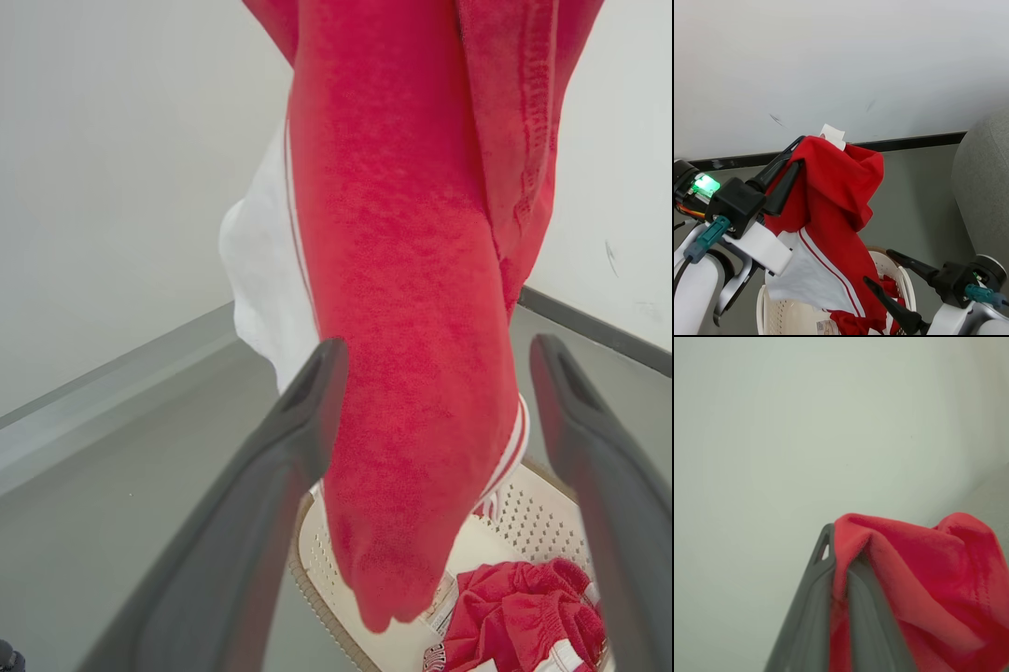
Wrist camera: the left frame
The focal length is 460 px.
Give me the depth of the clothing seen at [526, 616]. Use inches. It's 15.2 in away.
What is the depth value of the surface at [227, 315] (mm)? 883 mm from the camera.
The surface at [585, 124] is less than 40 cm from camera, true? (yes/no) No
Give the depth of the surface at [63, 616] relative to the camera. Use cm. 57.6 cm or so.
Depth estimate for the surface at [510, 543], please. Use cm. Its depth is about 53.0 cm.
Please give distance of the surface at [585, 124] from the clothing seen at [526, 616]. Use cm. Approximately 66.4 cm.
